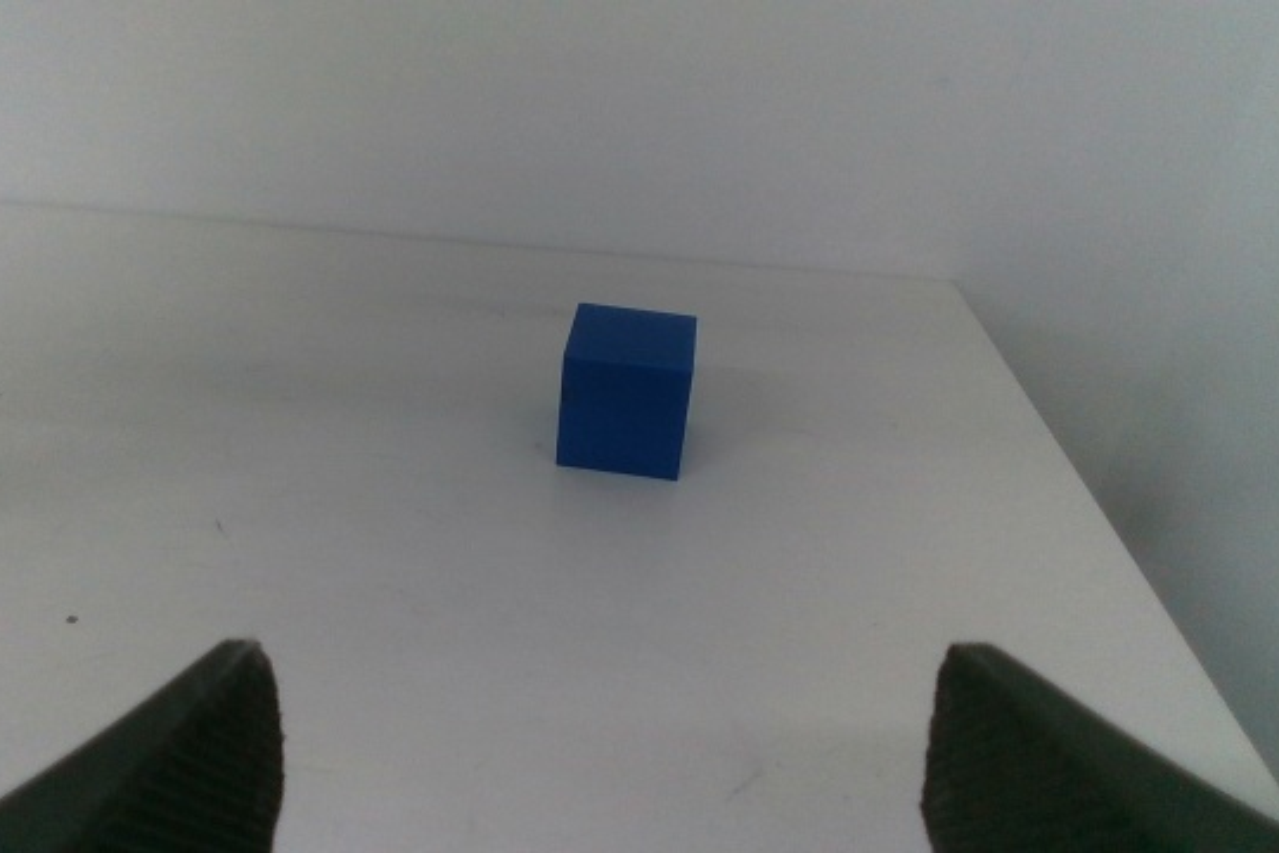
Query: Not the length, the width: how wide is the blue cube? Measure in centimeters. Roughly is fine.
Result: 5
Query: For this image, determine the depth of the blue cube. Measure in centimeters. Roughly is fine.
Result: 43
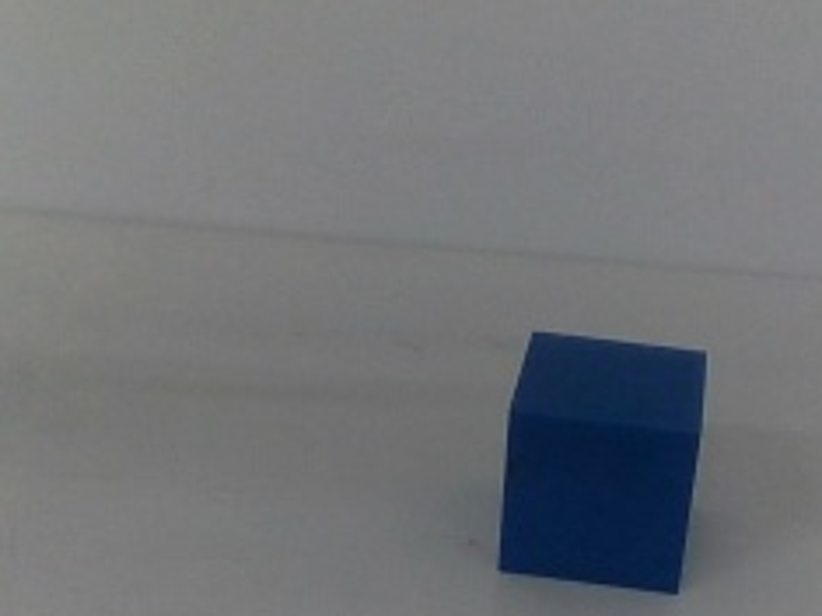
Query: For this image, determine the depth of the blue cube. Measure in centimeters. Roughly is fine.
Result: 43
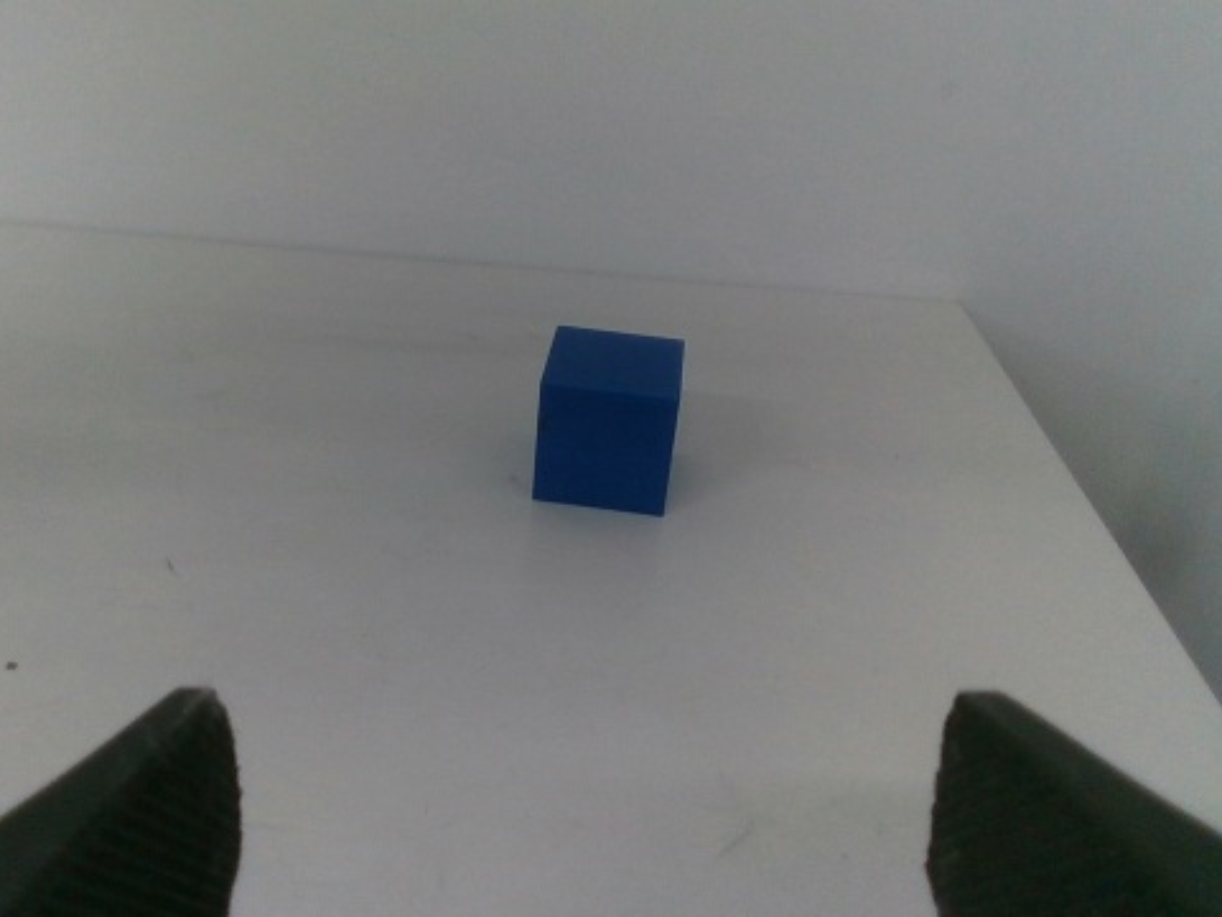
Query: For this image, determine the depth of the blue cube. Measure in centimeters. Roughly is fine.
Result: 42
